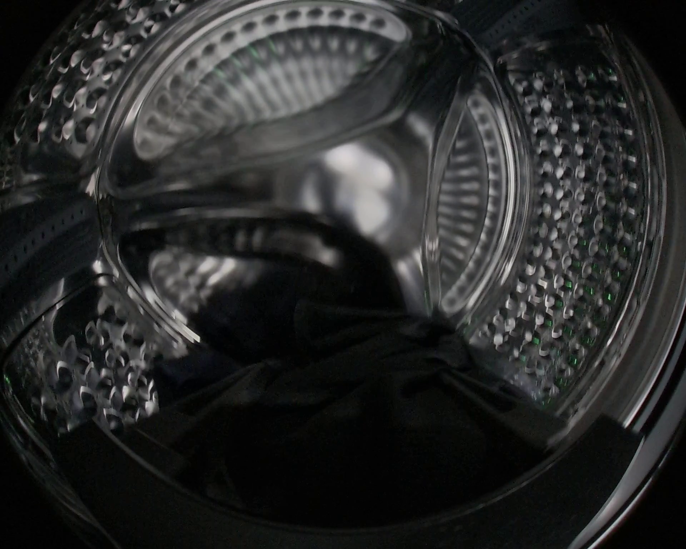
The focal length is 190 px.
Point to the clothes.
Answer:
(344,401)

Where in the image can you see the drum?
(572, 213)

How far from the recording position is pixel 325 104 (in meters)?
0.100

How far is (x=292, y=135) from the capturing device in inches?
4.45
